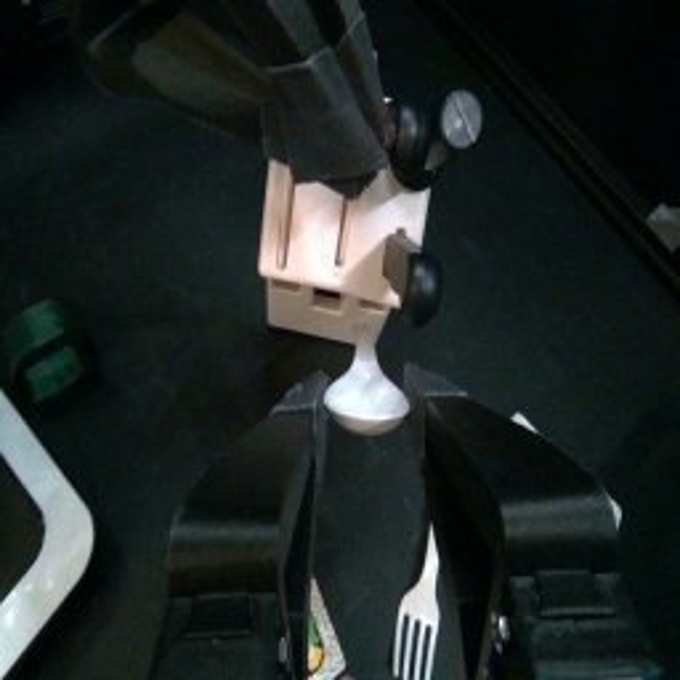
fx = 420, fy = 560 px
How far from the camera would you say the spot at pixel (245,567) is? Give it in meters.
0.07 meters

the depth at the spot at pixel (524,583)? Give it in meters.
0.07 meters

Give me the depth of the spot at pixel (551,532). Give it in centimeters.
7 centimeters

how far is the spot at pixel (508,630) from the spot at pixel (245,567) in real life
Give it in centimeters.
5 centimeters

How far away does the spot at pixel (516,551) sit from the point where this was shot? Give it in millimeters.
71 millimeters

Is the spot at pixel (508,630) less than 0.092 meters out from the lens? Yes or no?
yes

